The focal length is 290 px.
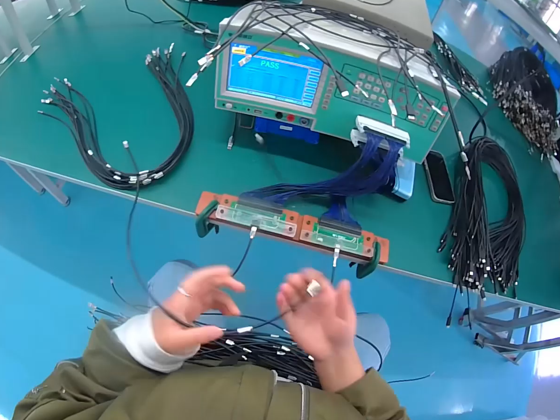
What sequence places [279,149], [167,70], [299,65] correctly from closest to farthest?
[299,65] < [279,149] < [167,70]

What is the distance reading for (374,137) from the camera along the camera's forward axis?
1.503 feet

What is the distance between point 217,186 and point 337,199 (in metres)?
0.23

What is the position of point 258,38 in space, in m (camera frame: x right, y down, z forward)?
(-0.027, -0.268, 0.389)

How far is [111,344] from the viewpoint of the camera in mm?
267

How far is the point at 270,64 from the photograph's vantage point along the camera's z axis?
0.43 meters

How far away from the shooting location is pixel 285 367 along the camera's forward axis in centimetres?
46.7

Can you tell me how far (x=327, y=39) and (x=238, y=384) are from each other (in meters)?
0.48

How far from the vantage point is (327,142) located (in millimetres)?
606

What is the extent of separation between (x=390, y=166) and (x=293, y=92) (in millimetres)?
209

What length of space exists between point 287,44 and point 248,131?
0.741 ft

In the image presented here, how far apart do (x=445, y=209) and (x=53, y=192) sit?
5.138 ft

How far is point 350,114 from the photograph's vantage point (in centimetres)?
47.8

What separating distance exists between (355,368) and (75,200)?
1.38 metres

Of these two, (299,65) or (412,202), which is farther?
(412,202)

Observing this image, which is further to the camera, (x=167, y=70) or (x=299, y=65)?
(x=167, y=70)

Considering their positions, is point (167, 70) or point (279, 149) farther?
point (167, 70)

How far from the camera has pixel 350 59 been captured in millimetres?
408

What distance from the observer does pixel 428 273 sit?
531mm

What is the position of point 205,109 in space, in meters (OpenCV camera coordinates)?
(-0.163, -0.229, 0.603)

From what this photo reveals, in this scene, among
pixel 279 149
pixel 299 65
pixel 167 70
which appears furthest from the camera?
pixel 167 70

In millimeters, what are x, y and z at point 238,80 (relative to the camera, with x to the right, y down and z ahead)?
(-68, -227, 461)

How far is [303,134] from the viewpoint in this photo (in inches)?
23.71
